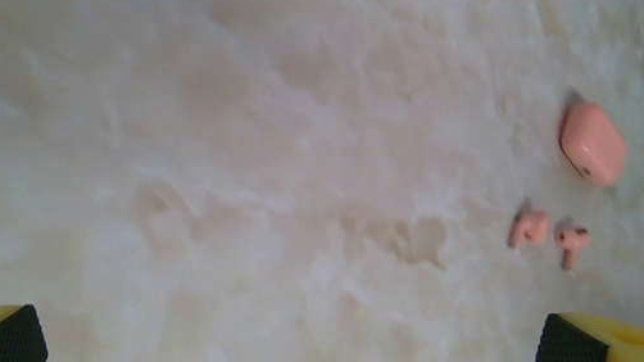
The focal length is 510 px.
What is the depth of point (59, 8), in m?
0.17
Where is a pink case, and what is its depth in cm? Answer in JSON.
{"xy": [593, 143], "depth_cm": 33.9}
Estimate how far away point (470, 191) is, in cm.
29.3
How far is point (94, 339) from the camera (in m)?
0.18
